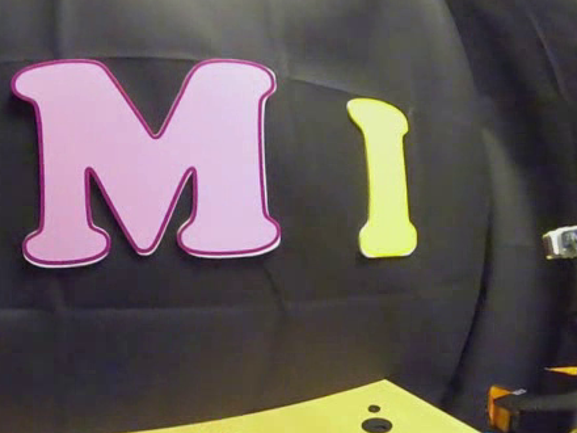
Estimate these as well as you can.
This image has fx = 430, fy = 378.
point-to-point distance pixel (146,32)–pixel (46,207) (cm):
33
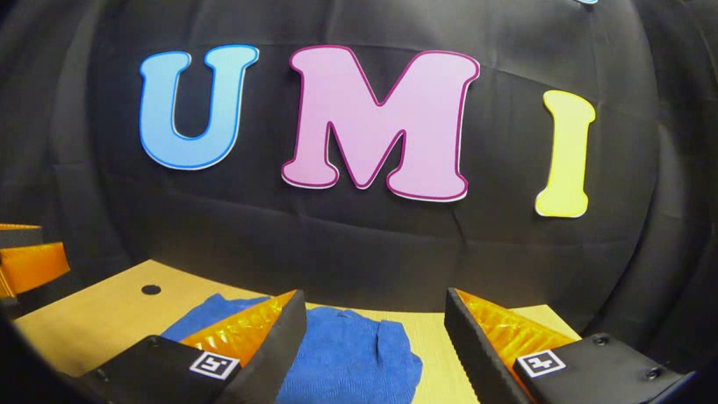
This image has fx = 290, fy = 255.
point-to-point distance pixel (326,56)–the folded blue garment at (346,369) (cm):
63
